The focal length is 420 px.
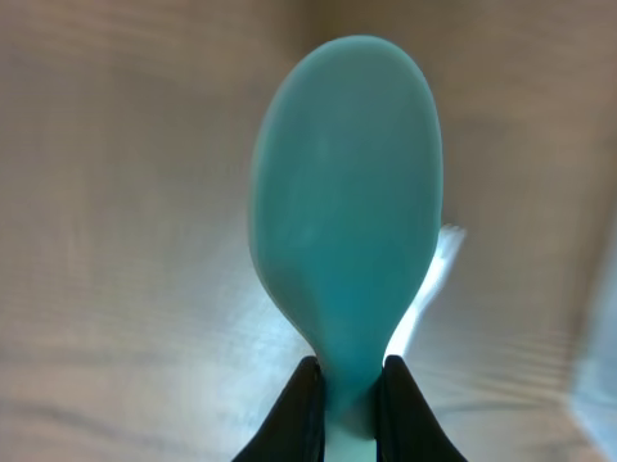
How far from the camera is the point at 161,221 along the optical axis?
0.897ft

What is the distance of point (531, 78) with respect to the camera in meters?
0.244

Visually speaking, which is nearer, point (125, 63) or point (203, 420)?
point (125, 63)

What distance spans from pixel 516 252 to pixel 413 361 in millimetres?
101

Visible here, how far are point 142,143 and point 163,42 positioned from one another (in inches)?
2.39

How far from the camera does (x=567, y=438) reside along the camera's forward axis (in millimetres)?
286

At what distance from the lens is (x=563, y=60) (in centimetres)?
24.1

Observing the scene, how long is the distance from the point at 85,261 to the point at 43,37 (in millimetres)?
136

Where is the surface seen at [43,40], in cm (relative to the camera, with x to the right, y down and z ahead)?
(-15.5, -11.2, 25.7)

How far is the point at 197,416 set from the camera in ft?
0.976

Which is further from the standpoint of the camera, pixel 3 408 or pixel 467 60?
pixel 3 408

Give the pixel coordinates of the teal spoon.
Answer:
(343,218)

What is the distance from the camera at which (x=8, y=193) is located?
0.275 metres

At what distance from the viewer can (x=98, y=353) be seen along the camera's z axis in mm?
293

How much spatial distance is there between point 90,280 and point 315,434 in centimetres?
24.7

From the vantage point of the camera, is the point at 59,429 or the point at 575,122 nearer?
the point at 575,122

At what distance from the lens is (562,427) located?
28.5 cm

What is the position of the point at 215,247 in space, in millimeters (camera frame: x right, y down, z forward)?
(-59, 10, 274)
